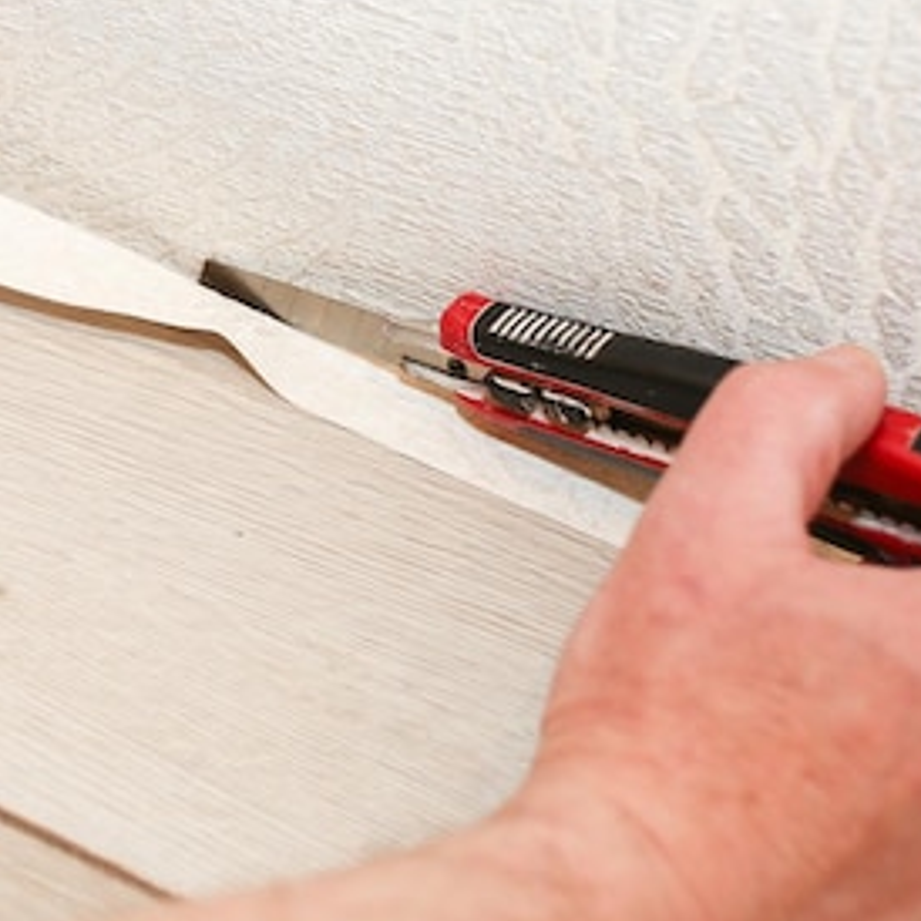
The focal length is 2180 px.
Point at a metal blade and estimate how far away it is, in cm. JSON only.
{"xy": [331, 317], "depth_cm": 50.9}
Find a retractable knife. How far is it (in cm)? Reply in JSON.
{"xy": [660, 405], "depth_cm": 44.7}
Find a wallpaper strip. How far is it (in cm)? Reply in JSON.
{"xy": [257, 337], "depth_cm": 50.8}
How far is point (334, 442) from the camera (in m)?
0.500
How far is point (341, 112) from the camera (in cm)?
47.7
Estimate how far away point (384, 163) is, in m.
0.481
